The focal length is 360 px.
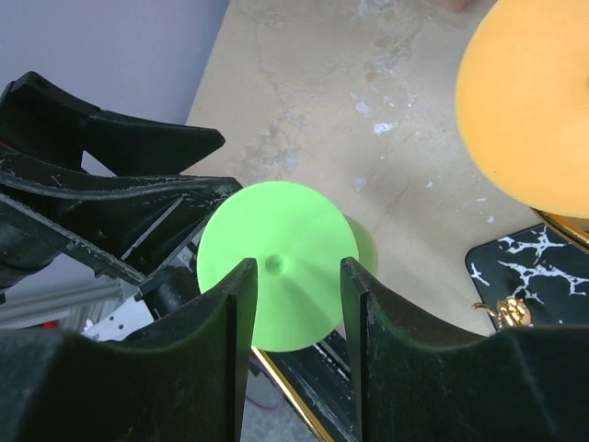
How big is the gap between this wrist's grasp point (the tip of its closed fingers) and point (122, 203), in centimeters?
10.6

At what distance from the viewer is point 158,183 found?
0.633 ft

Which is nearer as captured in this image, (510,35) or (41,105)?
(510,35)

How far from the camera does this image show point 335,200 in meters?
0.47

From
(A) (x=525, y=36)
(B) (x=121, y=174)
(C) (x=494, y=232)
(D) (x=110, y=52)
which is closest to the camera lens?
(A) (x=525, y=36)

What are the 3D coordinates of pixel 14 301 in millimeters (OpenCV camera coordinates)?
(-523, 138, 651)

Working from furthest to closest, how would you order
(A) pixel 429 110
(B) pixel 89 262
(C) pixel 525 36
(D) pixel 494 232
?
(A) pixel 429 110
(D) pixel 494 232
(B) pixel 89 262
(C) pixel 525 36

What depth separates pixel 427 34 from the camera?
0.38 metres

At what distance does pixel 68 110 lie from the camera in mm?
216

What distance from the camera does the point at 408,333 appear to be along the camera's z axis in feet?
0.24

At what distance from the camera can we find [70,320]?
960 millimetres

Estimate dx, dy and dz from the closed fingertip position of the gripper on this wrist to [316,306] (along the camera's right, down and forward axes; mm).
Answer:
(8, 20, 10)

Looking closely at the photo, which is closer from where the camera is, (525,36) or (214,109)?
(525,36)

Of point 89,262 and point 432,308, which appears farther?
point 432,308

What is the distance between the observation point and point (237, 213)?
0.16 metres

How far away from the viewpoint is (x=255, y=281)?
13.8cm

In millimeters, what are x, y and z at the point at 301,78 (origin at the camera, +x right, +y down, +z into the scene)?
(1, -196, 479)

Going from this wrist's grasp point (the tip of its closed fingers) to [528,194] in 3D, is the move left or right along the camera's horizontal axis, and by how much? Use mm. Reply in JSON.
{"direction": "right", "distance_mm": 66}

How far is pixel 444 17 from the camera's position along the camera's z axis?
0.37m

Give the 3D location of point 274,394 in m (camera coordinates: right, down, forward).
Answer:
(-0.040, 0.258, 0.550)

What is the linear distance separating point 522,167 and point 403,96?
12.95 inches

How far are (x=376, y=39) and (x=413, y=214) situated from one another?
20.6 centimetres

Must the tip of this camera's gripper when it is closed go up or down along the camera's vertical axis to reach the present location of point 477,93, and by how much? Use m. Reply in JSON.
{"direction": "up", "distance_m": 0.056}

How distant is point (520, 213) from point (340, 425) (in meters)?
0.35

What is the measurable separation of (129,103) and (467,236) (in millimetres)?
537

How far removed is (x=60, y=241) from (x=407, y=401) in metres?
0.19

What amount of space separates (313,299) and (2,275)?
18.6 centimetres
